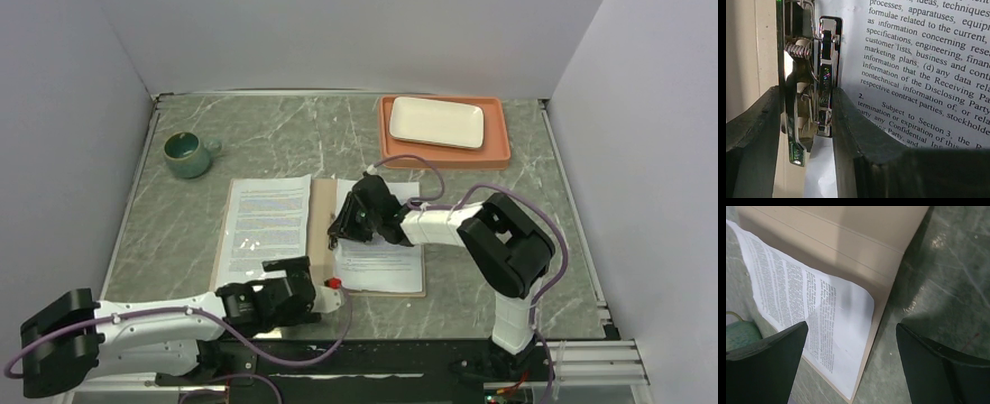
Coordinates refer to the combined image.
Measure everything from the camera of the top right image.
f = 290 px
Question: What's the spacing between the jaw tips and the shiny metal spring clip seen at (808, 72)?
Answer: About 2.2 centimeters.

